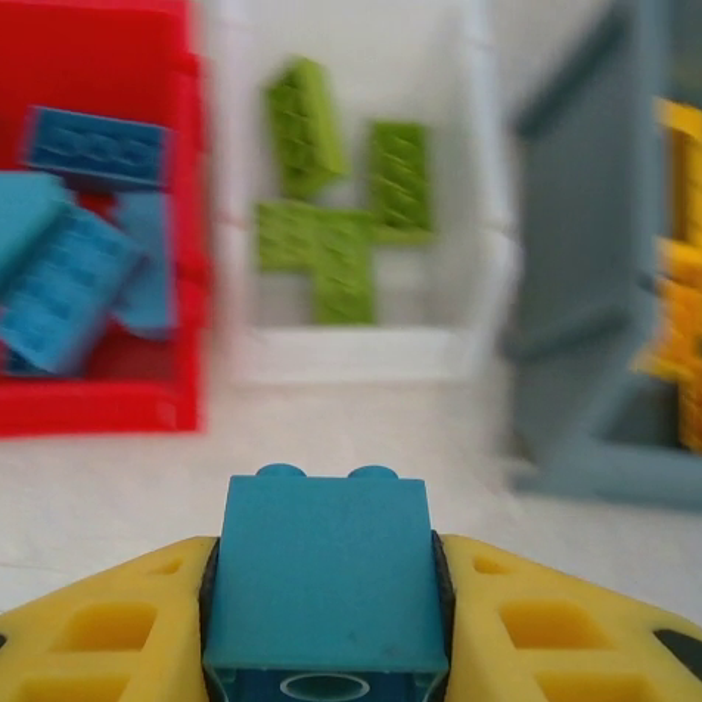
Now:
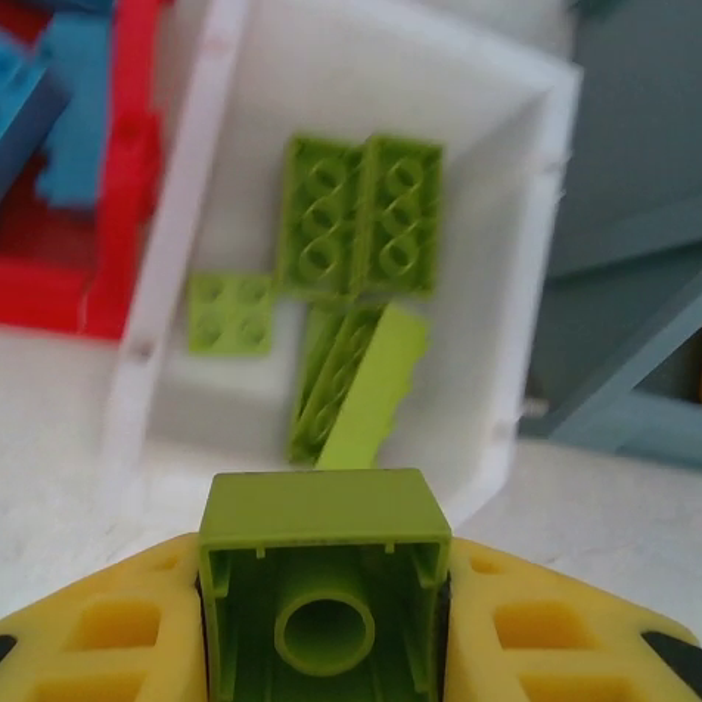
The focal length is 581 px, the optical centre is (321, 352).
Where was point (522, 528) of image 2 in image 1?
hidden
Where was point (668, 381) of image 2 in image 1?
[657, 433]
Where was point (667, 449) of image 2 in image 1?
[647, 490]
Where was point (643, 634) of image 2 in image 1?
on the gripper
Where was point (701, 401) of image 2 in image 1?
[689, 449]
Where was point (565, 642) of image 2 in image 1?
on the gripper
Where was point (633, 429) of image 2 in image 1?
[610, 475]
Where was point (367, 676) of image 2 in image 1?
moved
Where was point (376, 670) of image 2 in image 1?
moved
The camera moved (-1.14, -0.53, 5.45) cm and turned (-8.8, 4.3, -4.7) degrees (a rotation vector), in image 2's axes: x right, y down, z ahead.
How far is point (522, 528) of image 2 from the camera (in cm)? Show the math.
In image 1: hidden, so can't triangulate
Depth by eye ~ 26.9 cm
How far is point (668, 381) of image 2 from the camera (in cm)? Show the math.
In image 1: (657, 433)
Lens distortion: small
Without the rotation = (657, 433) rotated by (8.8, -4.3, 4.7) degrees = (594, 366)
Parallax in x = 594 - 668 = -74 px
Pixels from centre = 594 - 321 = 273 px
Depth = (focal length * move right - pixels from centre * move ahead) / parallax = (581 * (-1.14) - 273 * 5.45) / (-74) = (-662.34 - 1487.85) / (-74) = -2150.19 / (-74) = 29.1 cm
